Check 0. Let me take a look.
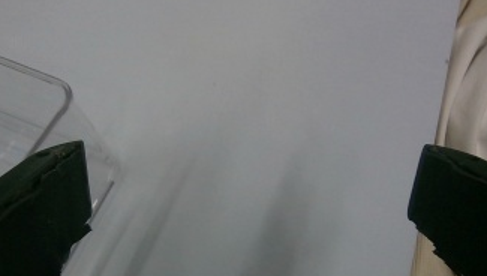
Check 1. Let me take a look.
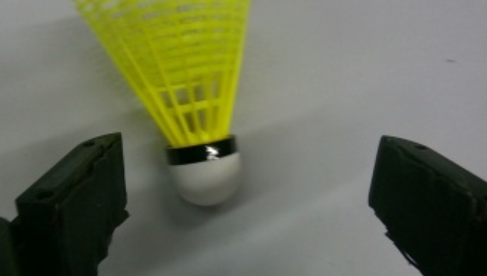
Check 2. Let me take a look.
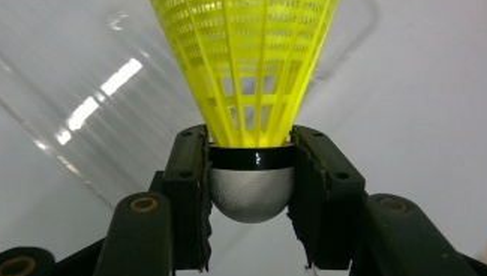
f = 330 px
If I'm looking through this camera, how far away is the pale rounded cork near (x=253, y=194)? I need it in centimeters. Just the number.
8.6
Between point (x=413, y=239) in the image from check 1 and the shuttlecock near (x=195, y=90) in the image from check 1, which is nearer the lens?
point (x=413, y=239) in the image from check 1
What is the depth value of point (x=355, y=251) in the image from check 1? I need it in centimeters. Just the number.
14.4
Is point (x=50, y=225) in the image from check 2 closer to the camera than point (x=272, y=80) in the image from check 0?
yes
